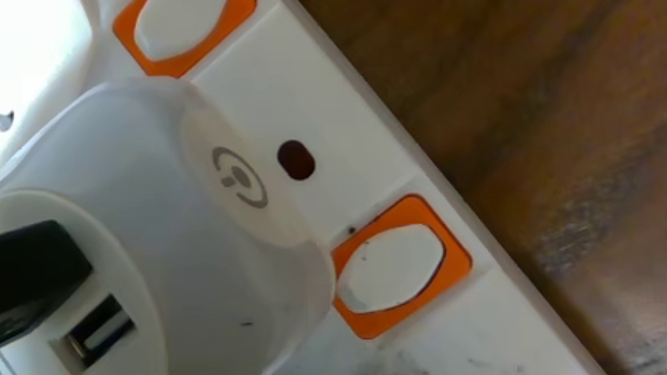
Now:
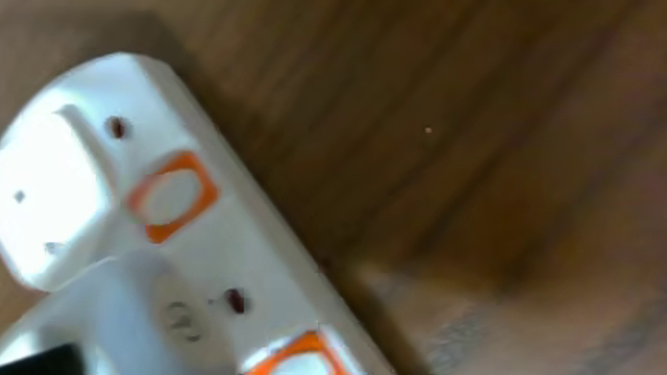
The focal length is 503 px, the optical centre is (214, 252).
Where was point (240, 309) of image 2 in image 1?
[301, 171]
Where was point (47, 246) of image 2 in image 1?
out of view
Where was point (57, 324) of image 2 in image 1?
[29, 192]
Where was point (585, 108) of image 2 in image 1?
out of view
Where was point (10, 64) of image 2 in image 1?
out of view
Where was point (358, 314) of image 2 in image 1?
[457, 177]
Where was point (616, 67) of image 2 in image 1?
out of view
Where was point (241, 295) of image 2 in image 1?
[302, 151]
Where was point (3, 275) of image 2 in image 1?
out of view
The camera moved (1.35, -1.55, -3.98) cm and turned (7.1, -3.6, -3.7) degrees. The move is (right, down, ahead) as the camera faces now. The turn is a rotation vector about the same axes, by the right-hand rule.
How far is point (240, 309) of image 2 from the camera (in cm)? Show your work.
Same point in image 1: (301, 171)
Lens distortion: small
With the camera's turn undone = (301, 171) rotated by (-7.1, 3.6, 3.7) degrees = (336, 240)
Disparity in x = 336 - 240 = 96 px
Pixels from centre = 336 - 214 = 122 px
Depth = (focal length * move right - pixels from centre * move ahead) / disparity = (503 * 1.35 - 122 * (-3.98)) / 96 = (679.05 - (-485.56)) / 96 = 1164.61 / 96 = 12.1 cm
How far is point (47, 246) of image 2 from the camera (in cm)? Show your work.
Same point in image 1: out of view, so can't triangulate
Estimated depth: about 14.5 cm
